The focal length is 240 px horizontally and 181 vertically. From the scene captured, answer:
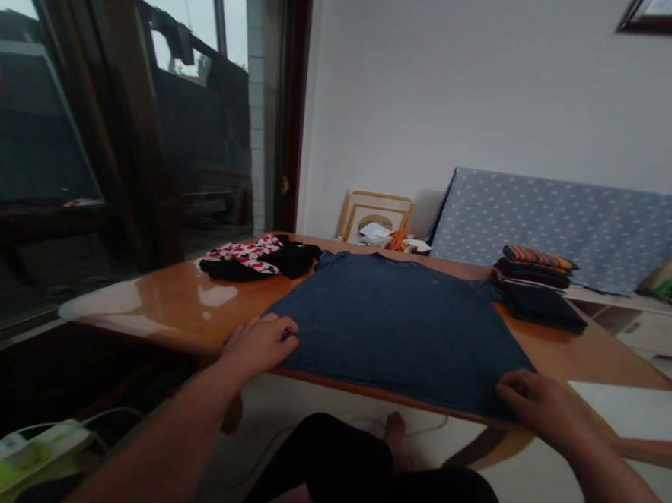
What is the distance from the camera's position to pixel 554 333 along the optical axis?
0.515 m

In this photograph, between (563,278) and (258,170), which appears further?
(258,170)

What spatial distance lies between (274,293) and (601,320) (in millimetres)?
2005

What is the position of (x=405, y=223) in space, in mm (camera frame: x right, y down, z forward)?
(500, -262, 1699)

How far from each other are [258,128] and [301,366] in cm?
161.1

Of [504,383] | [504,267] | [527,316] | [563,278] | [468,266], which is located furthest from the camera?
[468,266]

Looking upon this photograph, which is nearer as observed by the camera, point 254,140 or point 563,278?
point 563,278

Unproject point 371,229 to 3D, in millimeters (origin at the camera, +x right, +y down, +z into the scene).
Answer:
(256, -208, 1706)

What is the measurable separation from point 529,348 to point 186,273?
85.1 centimetres

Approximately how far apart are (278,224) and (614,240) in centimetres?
206.1

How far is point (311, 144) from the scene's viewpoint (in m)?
1.603

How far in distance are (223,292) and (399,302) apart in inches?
17.42

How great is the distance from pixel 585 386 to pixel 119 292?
92.9 cm

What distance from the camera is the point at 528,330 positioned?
0.522 metres

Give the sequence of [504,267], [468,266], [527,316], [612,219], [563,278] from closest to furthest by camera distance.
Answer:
1. [527,316]
2. [563,278]
3. [504,267]
4. [468,266]
5. [612,219]

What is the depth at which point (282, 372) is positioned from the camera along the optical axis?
0.392 meters

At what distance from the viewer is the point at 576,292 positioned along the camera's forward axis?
140.3 centimetres

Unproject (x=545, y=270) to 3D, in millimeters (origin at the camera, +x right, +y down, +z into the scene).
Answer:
(633, 77, 672)

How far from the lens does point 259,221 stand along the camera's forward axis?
5.726 ft

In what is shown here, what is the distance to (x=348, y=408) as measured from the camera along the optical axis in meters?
0.972

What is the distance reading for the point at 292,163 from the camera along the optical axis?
1515mm

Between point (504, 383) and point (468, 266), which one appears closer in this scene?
point (504, 383)

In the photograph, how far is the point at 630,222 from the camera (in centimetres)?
121.3
